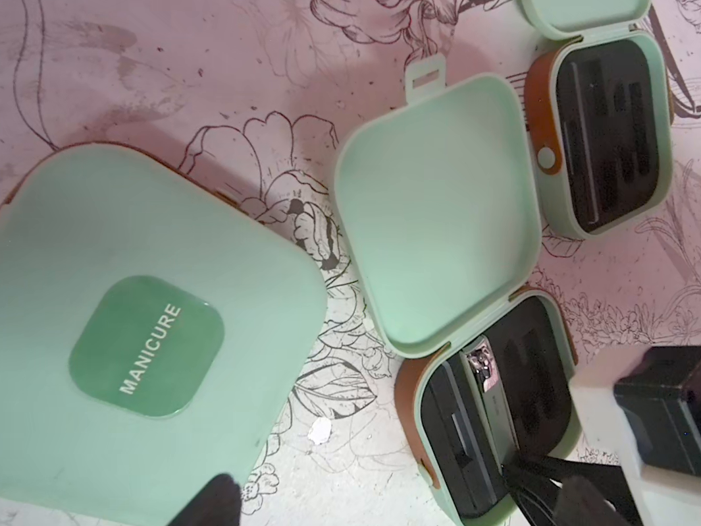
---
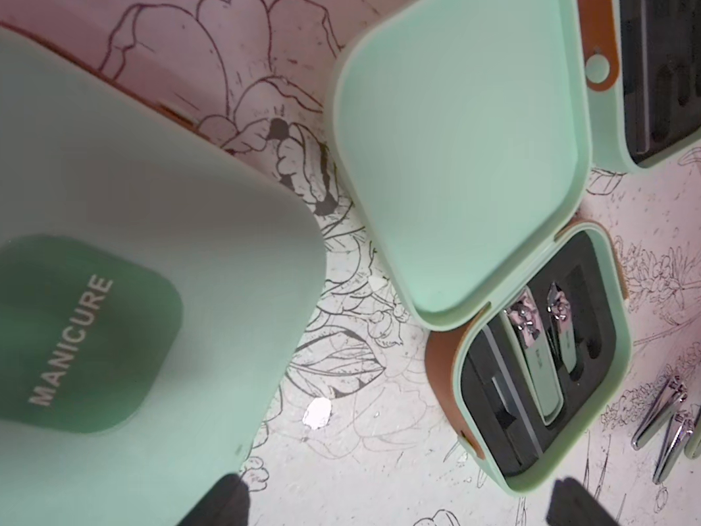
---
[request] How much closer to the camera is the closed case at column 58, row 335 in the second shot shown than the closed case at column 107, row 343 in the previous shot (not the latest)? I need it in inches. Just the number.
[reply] 1.7
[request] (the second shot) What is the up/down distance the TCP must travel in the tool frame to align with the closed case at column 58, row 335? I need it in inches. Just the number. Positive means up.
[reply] 1.1
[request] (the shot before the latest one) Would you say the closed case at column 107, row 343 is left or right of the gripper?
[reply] left
